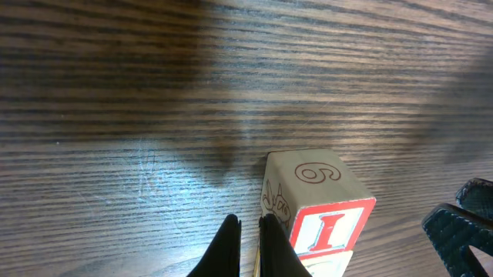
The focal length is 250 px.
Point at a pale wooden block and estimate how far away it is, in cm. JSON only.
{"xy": [317, 198], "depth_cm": 8.1}
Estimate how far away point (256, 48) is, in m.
0.079
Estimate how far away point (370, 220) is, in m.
0.148
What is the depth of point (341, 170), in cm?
9.6
